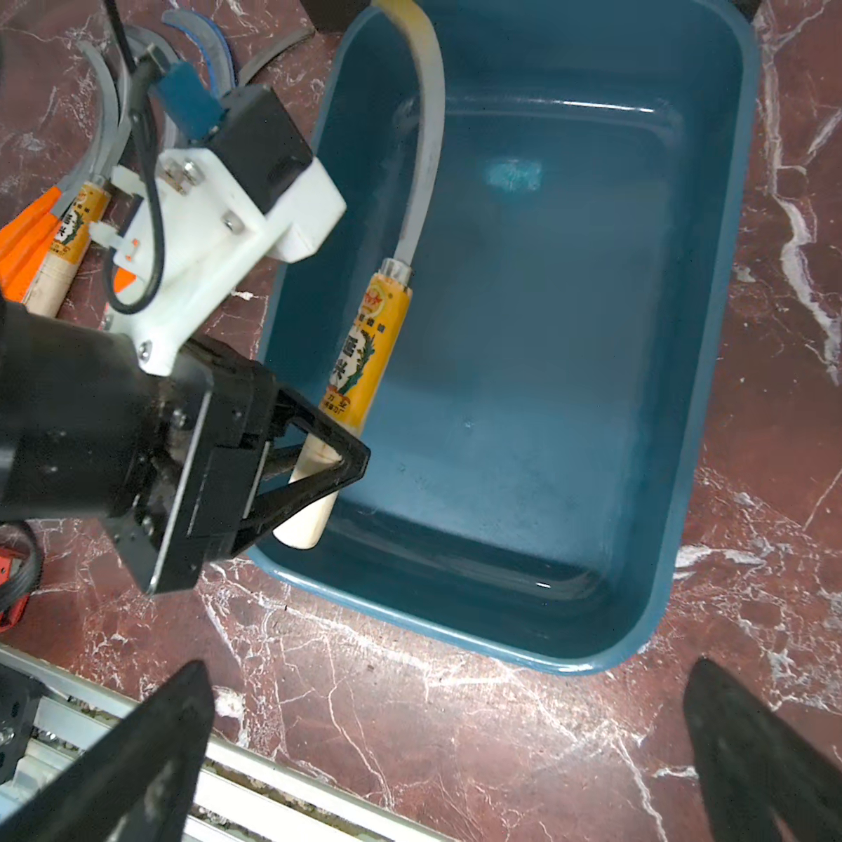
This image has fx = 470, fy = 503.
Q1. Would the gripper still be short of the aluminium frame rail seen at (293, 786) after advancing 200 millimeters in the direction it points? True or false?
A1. False

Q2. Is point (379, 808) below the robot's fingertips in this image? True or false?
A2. True

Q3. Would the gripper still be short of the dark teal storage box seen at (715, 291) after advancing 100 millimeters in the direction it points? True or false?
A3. True

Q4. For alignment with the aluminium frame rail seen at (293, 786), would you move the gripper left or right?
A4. left

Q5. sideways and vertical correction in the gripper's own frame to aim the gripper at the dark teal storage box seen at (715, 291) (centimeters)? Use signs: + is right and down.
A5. 13.3, -3.4

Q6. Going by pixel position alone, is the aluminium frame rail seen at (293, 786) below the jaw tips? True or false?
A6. True

